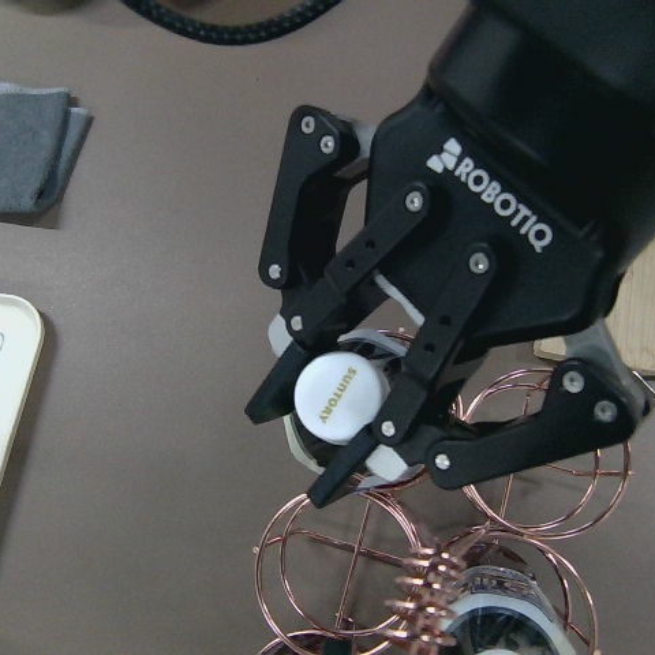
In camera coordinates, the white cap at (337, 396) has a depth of 21 centimeters.
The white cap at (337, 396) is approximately 3 centimeters in width.
